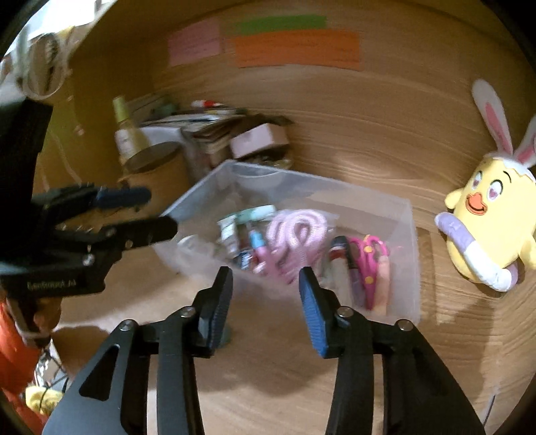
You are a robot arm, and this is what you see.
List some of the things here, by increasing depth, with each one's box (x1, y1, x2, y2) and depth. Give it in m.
- small tube: [372, 255, 391, 316], 0.179 m
- small tube: [347, 243, 366, 308], 0.184 m
- small tube: [328, 237, 352, 307], 0.202 m
- small tube: [249, 228, 280, 277], 0.206 m
- pink rope: [266, 209, 328, 283], 0.226 m
- small tube: [218, 214, 240, 258], 0.235 m
- pink scissors: [348, 235, 388, 310], 0.236 m
- brown cylindrical container: [118, 151, 191, 218], 0.262 m
- yellow bottle: [113, 96, 152, 173], 0.275 m
- small pink box: [230, 123, 289, 158], 0.286 m
- small tube: [236, 205, 277, 230], 0.291 m
- clear plastic bin: [154, 161, 420, 324], 0.321 m
- small tube: [191, 100, 225, 109], 0.350 m

